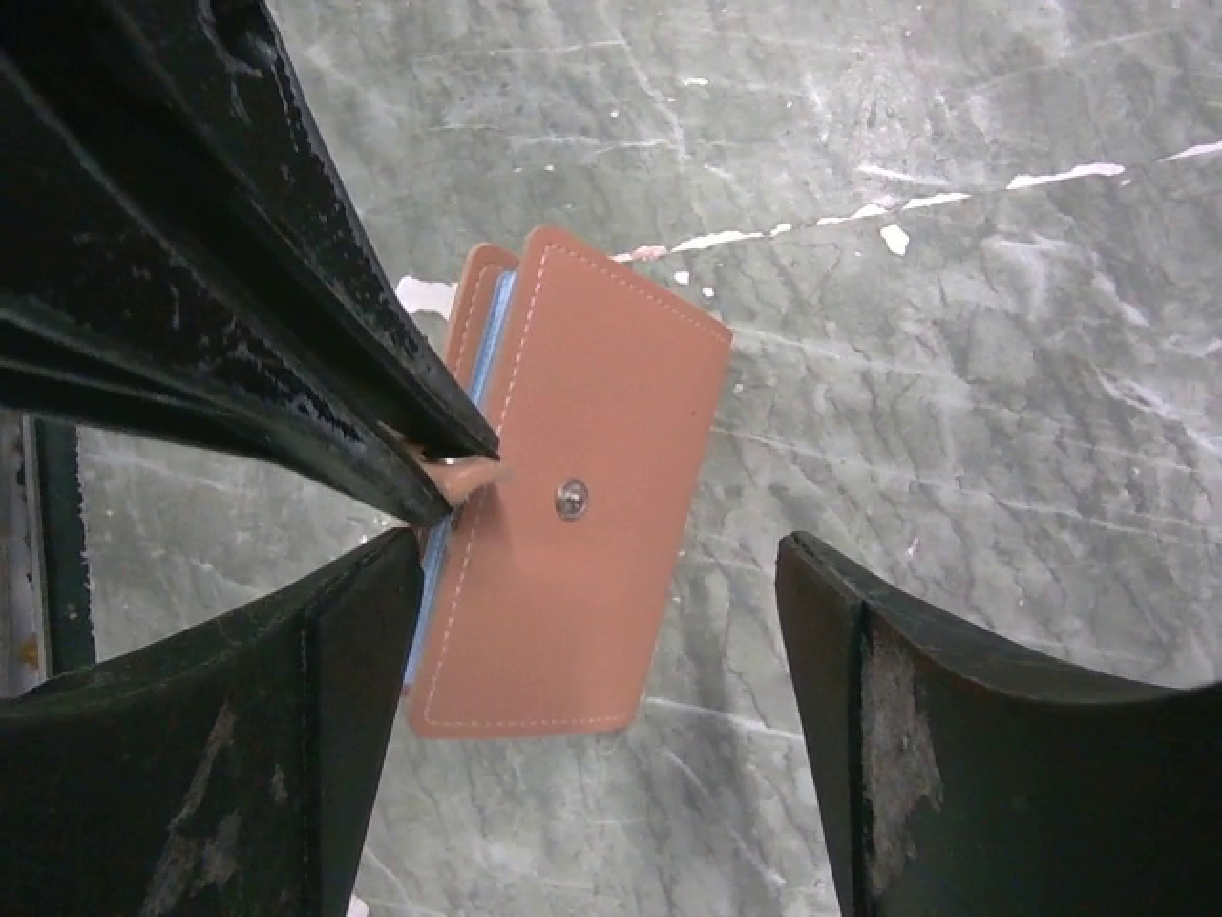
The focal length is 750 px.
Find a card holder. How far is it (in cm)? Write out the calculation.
Pixel: (592, 367)
Endpoints: (533, 734), (601, 254)
Apparent size = √((601 - 533)² + (734 - 254)²) = 485 px
Actual size ≈ 10.5 cm
Distance from the camera = focal length × actual size / apparent size = 750 × 10.5 / 485 = 16.2 cm
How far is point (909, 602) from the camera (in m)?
0.100
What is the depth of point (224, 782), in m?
0.083
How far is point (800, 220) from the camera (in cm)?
21.2
